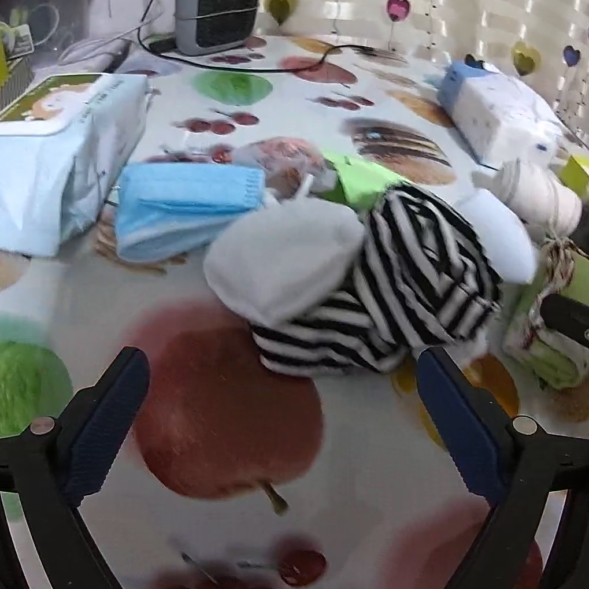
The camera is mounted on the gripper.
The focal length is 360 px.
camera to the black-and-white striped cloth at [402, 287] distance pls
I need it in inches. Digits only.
5.4
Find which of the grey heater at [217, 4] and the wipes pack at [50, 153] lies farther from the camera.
grey heater
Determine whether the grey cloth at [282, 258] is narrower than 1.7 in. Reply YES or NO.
NO
